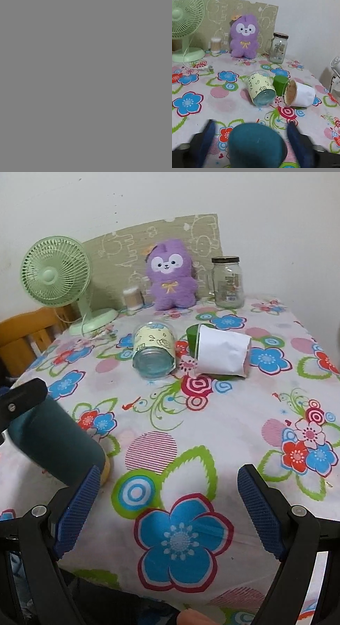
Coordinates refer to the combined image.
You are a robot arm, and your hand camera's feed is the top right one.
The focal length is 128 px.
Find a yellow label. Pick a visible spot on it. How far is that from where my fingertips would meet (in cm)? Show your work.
Where the fingertips would meet: at (249, 121), depth ≈ 13.1 cm
Yellow label: at (261, 88), depth ≈ 29.2 cm
Forward = object depth − fingertip depth = 29.2 − 13.1 = 16.1 cm
Right of the fingertips ≈ 2.6 cm
Down from the fingertips ≈ -3.4 cm
Distance = √(forward² + right² + down²) = √(16.1² + 2.6² + (-3.4)²) = 16.7 cm
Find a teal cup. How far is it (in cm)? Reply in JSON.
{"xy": [256, 153], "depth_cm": 10.6}
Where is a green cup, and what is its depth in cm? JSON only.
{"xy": [280, 83], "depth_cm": 36.2}
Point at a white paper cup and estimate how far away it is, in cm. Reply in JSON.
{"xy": [301, 93], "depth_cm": 29.6}
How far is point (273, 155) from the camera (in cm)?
10.6
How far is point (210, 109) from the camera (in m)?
0.298
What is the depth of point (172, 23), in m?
0.365
